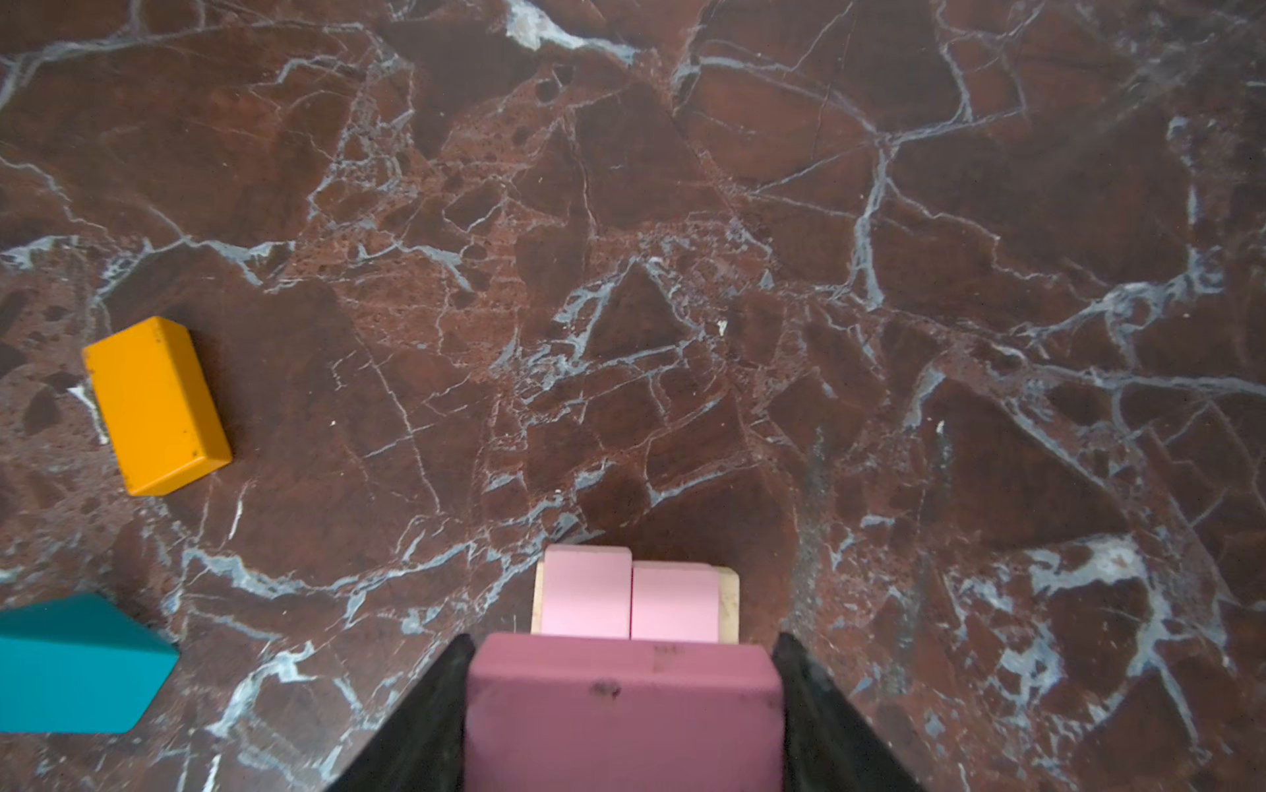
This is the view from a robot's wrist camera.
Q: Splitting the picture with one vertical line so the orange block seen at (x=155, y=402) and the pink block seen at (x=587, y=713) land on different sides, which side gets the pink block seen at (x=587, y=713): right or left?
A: right
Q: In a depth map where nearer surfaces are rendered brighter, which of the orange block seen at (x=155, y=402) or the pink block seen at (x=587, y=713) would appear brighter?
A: the pink block
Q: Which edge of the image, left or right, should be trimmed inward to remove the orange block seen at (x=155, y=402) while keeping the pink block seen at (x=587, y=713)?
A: left
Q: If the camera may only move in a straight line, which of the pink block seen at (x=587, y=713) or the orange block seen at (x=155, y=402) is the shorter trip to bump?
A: the pink block
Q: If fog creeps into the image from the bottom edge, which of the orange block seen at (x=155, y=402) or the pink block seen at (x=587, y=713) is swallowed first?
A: the pink block
